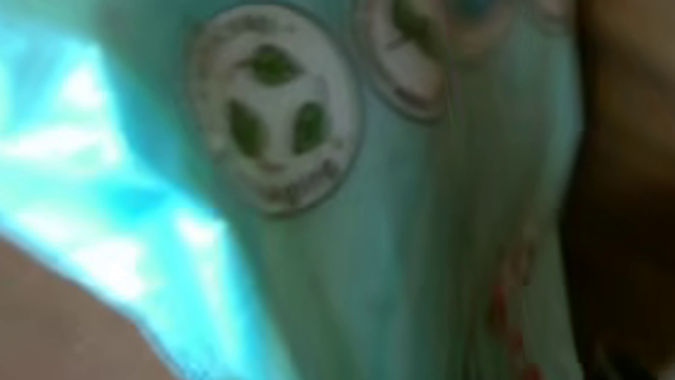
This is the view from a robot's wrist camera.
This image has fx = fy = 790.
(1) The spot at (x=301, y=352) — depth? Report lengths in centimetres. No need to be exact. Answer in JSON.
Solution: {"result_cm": 7}
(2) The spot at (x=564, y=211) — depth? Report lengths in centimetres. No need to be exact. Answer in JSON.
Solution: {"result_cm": 11}
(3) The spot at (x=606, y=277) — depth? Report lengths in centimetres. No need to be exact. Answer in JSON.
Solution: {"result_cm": 11}
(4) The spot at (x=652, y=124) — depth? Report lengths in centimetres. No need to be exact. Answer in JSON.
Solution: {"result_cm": 10}
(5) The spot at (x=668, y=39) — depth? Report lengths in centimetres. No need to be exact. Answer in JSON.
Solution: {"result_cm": 9}
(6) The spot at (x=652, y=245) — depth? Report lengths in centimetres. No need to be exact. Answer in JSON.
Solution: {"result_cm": 11}
